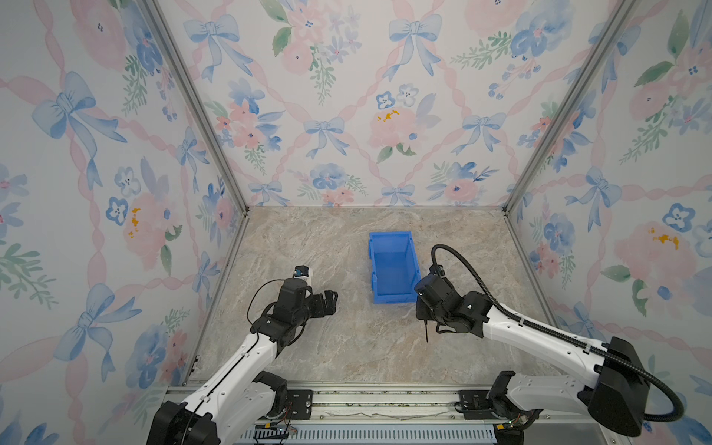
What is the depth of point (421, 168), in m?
1.106
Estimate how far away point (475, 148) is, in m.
1.031
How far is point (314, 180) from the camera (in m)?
1.152
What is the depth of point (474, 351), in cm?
84.9
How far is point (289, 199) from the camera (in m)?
1.238
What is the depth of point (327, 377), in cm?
80.2
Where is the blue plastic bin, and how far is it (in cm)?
(395, 270), 104.7 cm
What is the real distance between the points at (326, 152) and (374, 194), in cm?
28.1
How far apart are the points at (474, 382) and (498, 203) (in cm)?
78.7
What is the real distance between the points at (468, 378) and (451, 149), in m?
0.778
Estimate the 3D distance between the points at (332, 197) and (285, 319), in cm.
68.4
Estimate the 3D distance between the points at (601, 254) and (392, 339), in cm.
64.7
